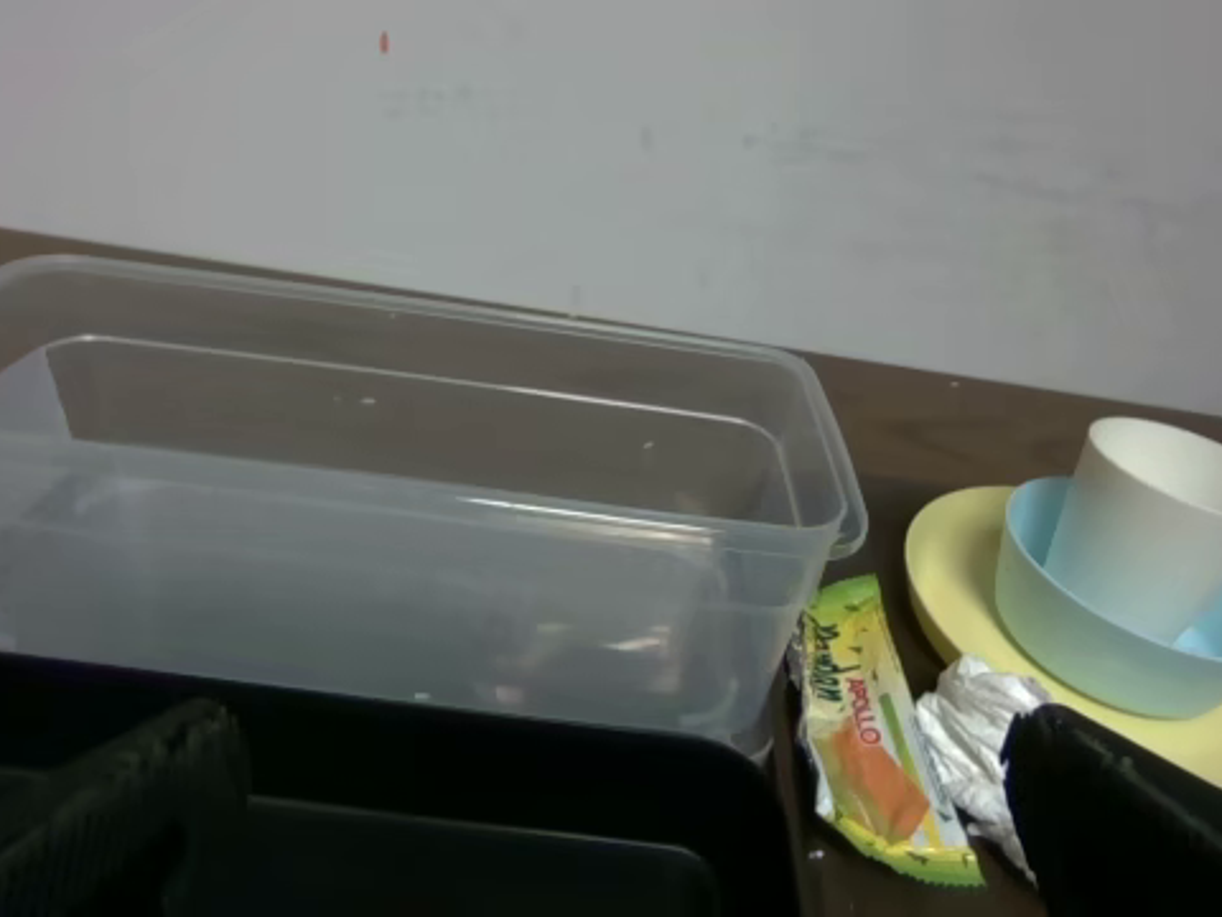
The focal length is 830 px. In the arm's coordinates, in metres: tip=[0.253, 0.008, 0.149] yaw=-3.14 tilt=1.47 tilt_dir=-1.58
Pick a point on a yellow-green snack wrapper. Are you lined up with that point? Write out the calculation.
Yellow-green snack wrapper: at (882, 801)
Spot straight below the gripper: below the image
Offset right in the image ≈ 0.110 m
Offset up in the image ≈ 0.113 m
Image right, in the arm's axes = (cos(yaw), sin(yaw)) = (cos(-3.14), sin(-3.14)) = (-1.000, -0.002)
Image up, in the arm's axes = (-sin(yaw), cos(yaw)) = (0.002, -1.000)
Move = offset right · image right + offset up · image up = 0.110 · (-1.000, -0.002) + 0.113 · (0.002, -1.000) = (-0.110, -0.113) m
Target = tip + move = (0.253, 0.008) + (-0.110, -0.113) = (0.143, -0.105) m
Length of the move = √((-0.110)² + (-0.113)²) = 0.158 m
Lined up (within 0.02 m)? 0.158 ≥ 0.02, so no
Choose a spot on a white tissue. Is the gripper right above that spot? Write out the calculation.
White tissue: at (978, 699)
Spot straight below the gripper: below the image
Offset right in the image ≈ 0.145 m
Offset up in the image ≈ 0.140 m
Image right, in the arm's axes = (cos(yaw), sin(yaw)) = (cos(-3.14), sin(-3.14)) = (-1.000, -0.002)
Image up, in the arm's axes = (-sin(yaw), cos(yaw)) = (0.002, -1.000)
Move = offset right · image right + offset up · image up = 0.145 · (-1.000, -0.002) + 0.140 · (0.002, -1.000) = (-0.145, -0.140) m
Target = tip + move = (0.253, 0.008) + (-0.145, -0.140) = (0.108, -0.132) m
Length of the move = √((-0.145)² + (-0.140)²) = 0.202 m
Lined up (within 0.02 m)? 0.202 ≥ 0.02, so no
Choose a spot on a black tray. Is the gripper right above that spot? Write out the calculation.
Black tray: at (428, 811)
Spot straight below the gripper: below the image
Offset right in the image ≈ -0.038 m
Offset up in the image ≈ 0.098 m
Image right, in the arm's axes = (cos(yaw), sin(yaw)) = (cos(-3.14), sin(-3.14)) = (-1.000, -0.002)
Image up, in the arm's axes = (-sin(yaw), cos(yaw)) = (0.002, -1.000)
Move = offset right · image right + offset up · image up = -0.038 · (-1.000, -0.002) + 0.098 · (0.002, -1.000) = (0.038, -0.098) m
Target = tip + move = (0.253, 0.008) + (0.038, -0.098) = (0.291, -0.090) m
Length of the move = √(0.038² + (-0.098)²) = 0.105 m
Lined up (within 0.02 m)? 0.105 ≥ 0.02, so no
